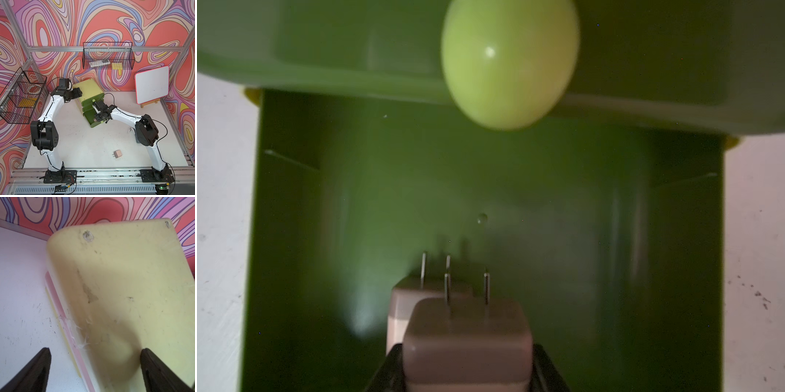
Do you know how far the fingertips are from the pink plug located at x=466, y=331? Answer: 2.8 cm.
